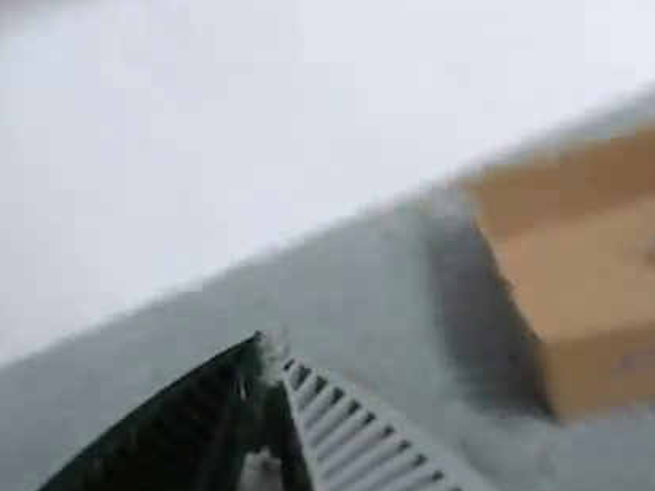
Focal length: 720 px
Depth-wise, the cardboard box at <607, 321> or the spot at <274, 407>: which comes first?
The spot at <274, 407>.
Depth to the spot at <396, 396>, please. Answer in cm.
About 36.2 centimeters.
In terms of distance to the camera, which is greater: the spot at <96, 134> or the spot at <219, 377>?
The spot at <96, 134>.
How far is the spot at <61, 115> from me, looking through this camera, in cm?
About 45.3 centimeters.
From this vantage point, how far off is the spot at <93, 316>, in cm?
About 50.1 centimeters.
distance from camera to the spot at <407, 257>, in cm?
About 45.3 centimeters.
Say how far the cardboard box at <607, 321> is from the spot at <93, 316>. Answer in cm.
About 34.2 centimeters.
